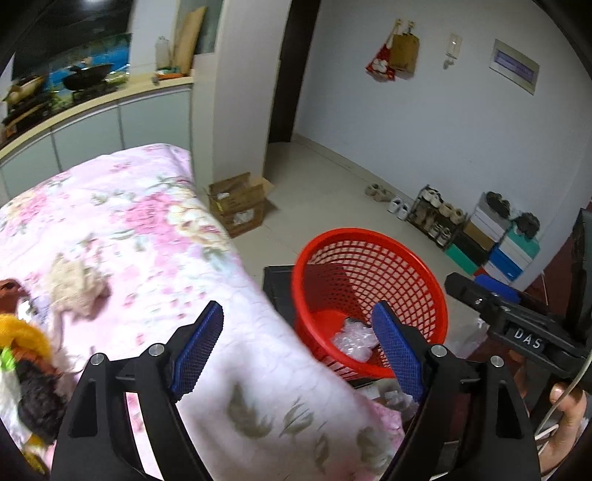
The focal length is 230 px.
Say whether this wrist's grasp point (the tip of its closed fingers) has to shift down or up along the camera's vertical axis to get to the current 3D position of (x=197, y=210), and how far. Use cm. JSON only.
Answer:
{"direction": "up", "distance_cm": 7.9}

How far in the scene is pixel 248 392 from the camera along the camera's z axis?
0.135m

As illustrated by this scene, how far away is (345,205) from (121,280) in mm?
1551

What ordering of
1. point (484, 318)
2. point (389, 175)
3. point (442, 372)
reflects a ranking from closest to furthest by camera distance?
point (442, 372), point (484, 318), point (389, 175)

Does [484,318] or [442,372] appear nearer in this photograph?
[442,372]

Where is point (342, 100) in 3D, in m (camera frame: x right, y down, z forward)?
(0.428, -1.336, 1.752)

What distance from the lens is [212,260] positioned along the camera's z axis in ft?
0.689

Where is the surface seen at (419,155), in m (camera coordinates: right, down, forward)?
(0.981, -0.719, 1.522)

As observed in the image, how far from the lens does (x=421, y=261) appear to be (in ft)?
0.957

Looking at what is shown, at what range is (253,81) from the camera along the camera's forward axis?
0.808 meters

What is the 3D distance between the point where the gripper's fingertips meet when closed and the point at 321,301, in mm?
276

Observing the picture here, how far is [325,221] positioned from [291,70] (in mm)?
1575

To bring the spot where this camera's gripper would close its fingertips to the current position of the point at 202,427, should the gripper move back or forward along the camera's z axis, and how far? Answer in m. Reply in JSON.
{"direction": "back", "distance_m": 0.022}

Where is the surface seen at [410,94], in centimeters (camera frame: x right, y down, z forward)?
(88.9, -117.1, 130.6)

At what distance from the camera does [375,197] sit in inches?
67.81

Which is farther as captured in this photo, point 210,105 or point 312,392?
point 210,105

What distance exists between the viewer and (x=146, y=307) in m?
0.160

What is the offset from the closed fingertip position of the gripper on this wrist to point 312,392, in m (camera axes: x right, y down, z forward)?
(0.013, 0.074, 0.014)

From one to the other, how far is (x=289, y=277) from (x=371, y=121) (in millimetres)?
1787

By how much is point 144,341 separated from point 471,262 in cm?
179.3

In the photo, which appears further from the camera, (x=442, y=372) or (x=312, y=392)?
(x=312, y=392)

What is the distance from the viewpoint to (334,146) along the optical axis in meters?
2.080

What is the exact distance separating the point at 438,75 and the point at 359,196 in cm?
121.0

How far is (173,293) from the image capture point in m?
0.175

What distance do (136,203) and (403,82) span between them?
1917mm

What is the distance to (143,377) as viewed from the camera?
0.173 ft

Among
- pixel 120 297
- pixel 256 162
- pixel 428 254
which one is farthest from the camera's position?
pixel 428 254
